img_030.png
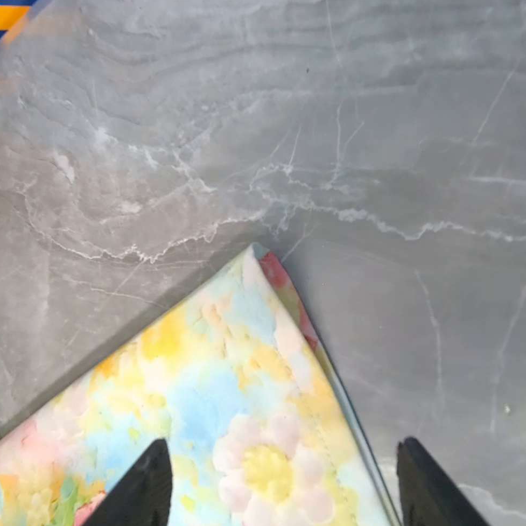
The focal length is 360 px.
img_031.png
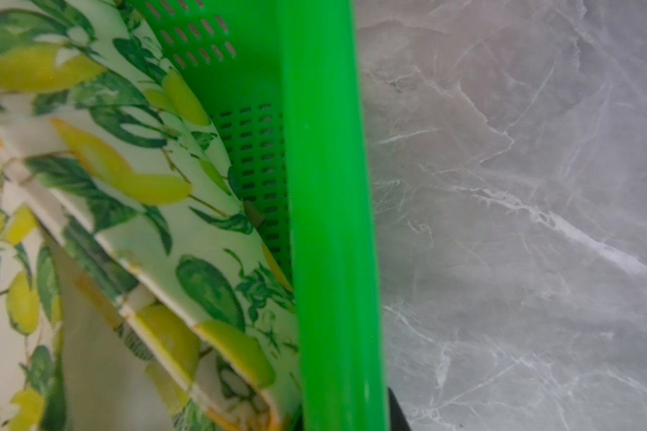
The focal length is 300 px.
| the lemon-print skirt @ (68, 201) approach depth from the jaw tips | 0.6 centimetres |
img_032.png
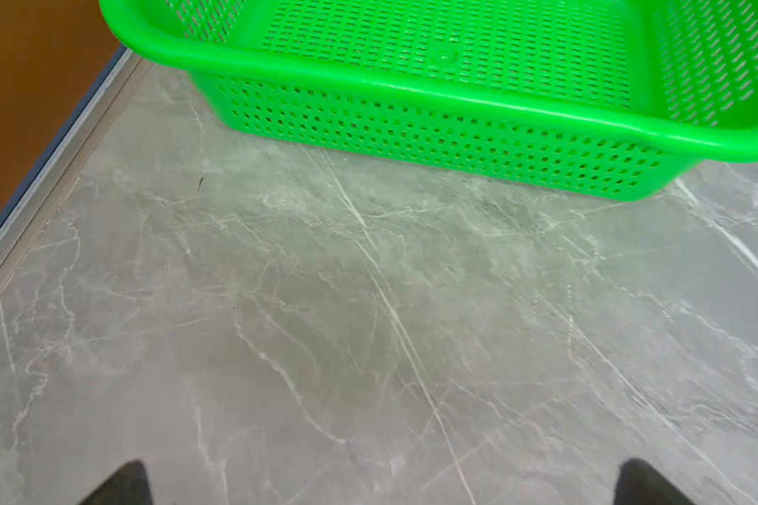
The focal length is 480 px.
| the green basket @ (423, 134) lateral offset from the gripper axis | right: 2.4 centimetres |
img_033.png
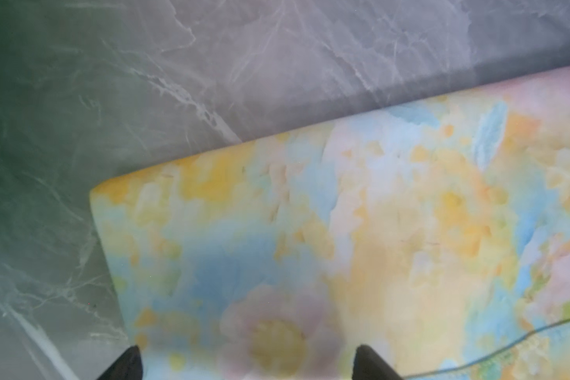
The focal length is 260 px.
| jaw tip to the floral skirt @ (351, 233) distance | 6.4 centimetres |
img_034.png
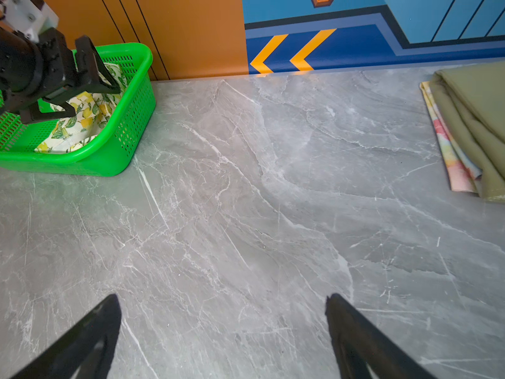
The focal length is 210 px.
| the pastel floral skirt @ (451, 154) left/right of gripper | right |
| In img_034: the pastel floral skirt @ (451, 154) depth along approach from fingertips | 19.5 centimetres |
